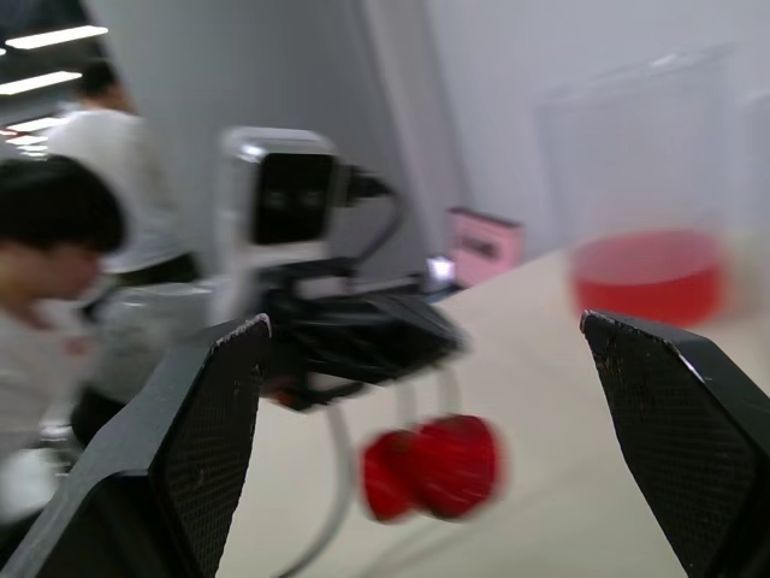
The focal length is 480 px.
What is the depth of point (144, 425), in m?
0.061
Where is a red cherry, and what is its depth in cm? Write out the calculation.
Position in the image: (389, 496)
Edge pixels: (387, 520), (388, 433)
Apparent span = √((388 - 387)² + (520 - 433)²) = 87 px
Physical span ≈ 2.9 cm
Distance = focal length × physical span / apparent span = 480 × 2.9 / 87 = 16.0 cm
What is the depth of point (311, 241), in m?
0.227
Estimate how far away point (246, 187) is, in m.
0.199
